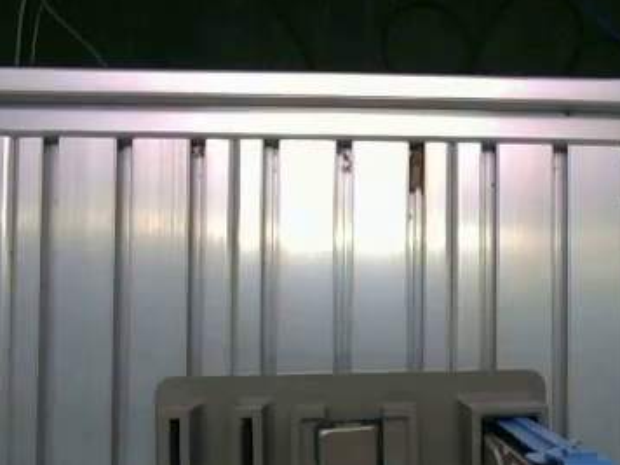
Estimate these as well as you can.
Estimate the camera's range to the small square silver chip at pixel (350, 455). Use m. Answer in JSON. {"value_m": 0.348}
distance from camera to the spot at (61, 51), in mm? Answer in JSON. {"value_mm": 1290}
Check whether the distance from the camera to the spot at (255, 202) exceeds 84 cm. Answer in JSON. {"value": false}
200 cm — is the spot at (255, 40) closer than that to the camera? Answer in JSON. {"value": true}
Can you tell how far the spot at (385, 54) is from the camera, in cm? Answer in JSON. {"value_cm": 125.3}
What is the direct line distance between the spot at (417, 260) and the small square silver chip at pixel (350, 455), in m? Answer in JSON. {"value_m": 0.112}
